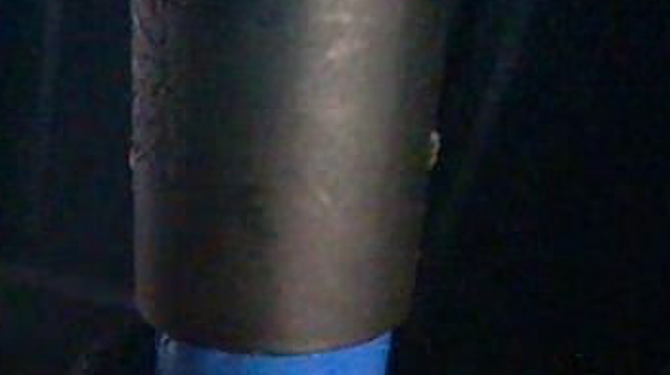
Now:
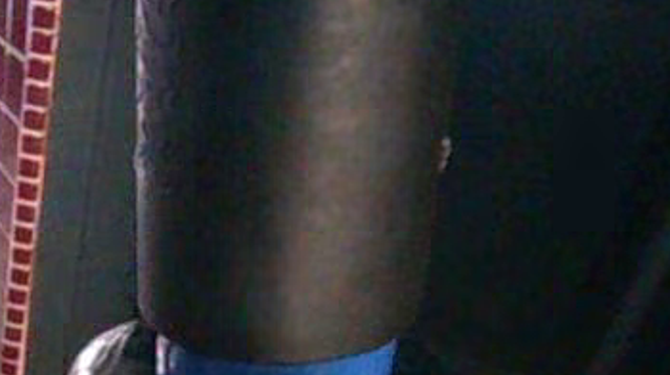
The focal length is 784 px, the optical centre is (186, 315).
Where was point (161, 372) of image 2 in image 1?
on the gripper
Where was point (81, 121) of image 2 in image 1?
out of view
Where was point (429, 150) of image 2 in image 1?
on the gripper
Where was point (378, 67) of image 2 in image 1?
on the gripper
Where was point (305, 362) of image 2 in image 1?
moved
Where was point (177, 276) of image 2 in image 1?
on the gripper
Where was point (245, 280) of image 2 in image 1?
on the gripper
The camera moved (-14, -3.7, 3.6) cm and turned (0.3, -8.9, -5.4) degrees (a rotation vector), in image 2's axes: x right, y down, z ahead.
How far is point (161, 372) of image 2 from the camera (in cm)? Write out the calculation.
Match in image 1: it moves with the camera, so can't triangulate
Estimated depth ≈ 7.0 cm
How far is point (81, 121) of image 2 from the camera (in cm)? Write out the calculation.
Match in image 1: out of view, so can't triangulate
Estimated depth ≈ 60.5 cm
